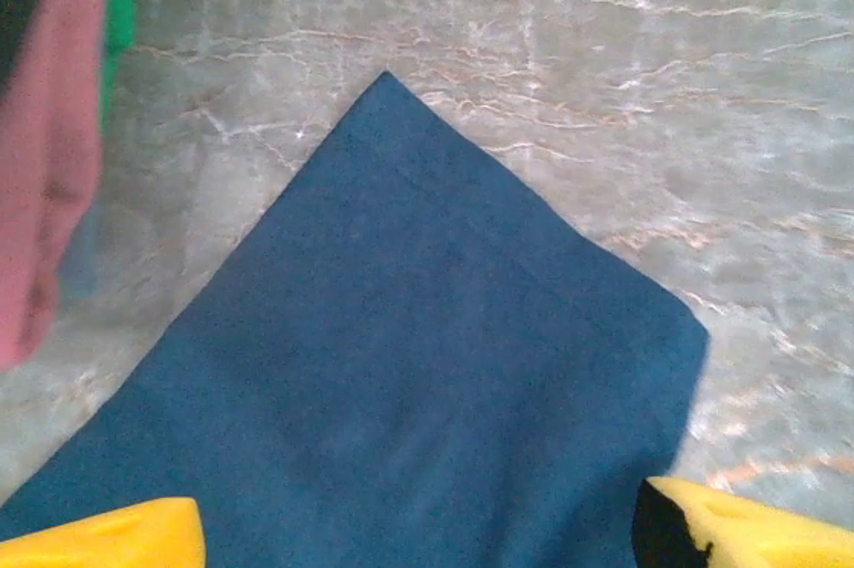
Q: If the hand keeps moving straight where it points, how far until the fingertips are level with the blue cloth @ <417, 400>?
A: The blue cloth @ <417, 400>: 10.6cm.
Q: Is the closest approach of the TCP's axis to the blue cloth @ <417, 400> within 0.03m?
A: no
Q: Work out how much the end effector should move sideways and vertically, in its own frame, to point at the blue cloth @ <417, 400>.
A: It's 0.1cm to the right and 5.7cm down in the gripper's frame.
